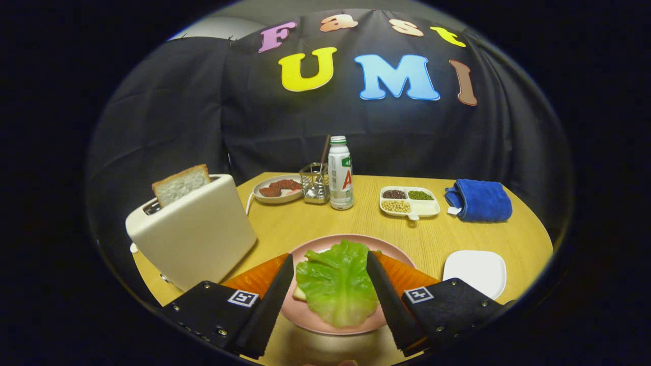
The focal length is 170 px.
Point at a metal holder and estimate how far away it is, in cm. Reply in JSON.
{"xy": [314, 183], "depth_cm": 45.2}
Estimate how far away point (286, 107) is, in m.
0.720
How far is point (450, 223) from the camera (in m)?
0.302
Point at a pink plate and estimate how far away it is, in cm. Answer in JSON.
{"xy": [325, 243], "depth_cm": 27.8}
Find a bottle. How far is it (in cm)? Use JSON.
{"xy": [341, 173], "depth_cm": 37.8}
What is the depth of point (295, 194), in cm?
47.7
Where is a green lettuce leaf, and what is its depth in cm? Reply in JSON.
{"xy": [335, 287], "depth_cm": 17.3}
